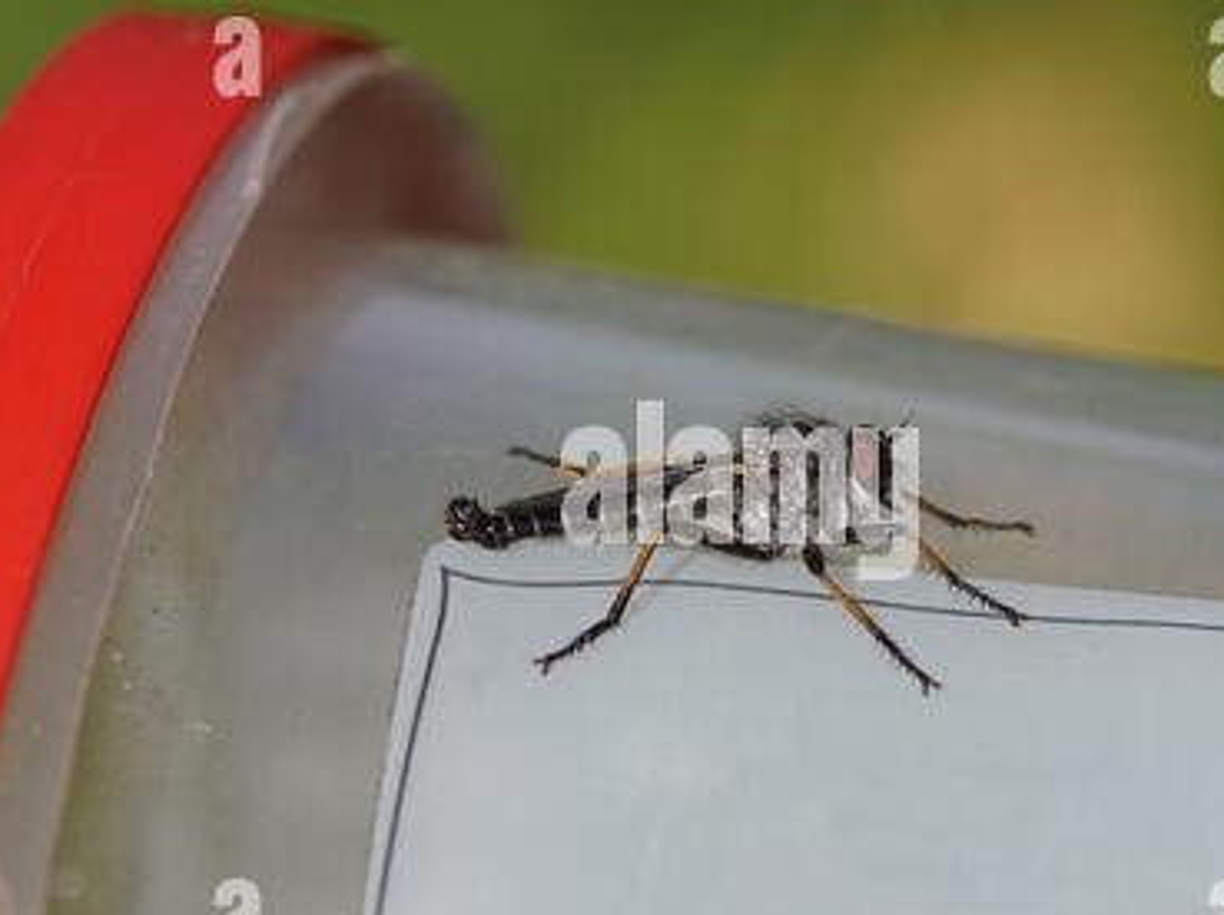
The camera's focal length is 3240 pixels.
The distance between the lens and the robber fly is 10.5 cm.
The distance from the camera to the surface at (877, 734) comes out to 10.0 cm.
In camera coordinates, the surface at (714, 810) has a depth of 9.9 cm.
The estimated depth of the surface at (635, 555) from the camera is 10.5 cm.
